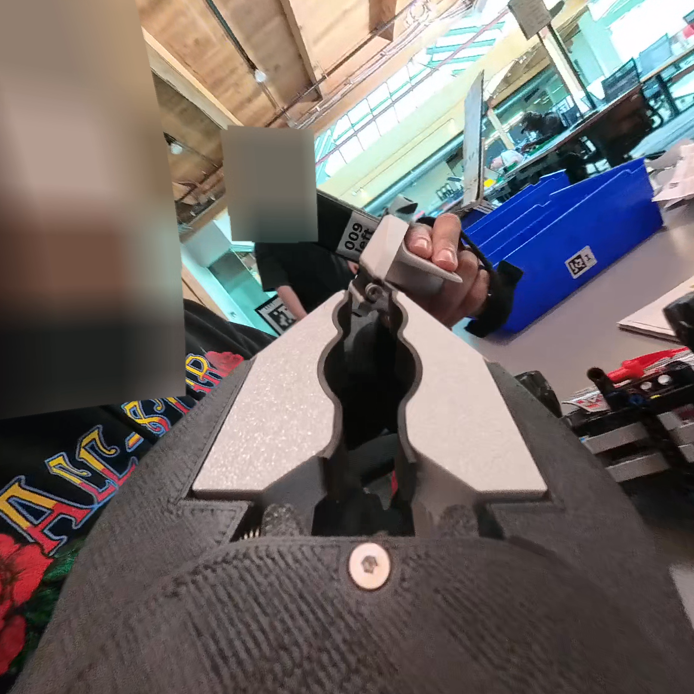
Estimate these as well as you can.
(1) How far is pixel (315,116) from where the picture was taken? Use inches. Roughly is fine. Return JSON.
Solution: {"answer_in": 188}
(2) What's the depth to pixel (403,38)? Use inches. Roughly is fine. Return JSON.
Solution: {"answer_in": 175}
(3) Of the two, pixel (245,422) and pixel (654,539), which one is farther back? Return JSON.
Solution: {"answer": "pixel (654,539)"}
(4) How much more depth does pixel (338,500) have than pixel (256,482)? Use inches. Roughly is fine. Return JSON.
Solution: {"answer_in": 10}
